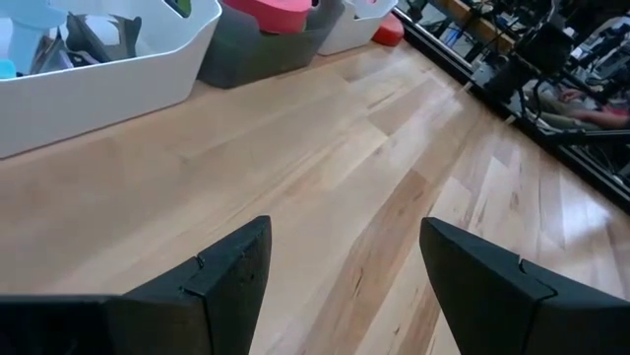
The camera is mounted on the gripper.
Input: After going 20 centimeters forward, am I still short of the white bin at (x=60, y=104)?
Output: no
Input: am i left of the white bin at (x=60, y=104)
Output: no
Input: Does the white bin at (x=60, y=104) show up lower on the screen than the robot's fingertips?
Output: no
